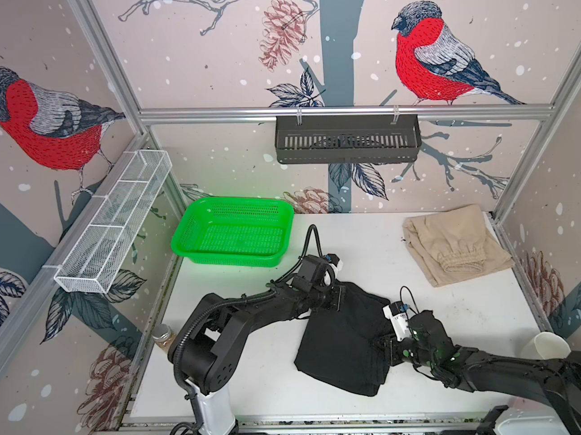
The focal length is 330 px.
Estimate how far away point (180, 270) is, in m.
1.076
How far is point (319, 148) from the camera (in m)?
1.066
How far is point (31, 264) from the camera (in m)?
0.646
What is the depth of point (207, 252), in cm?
113.2
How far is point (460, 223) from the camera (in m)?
1.143
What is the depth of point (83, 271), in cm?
69.5
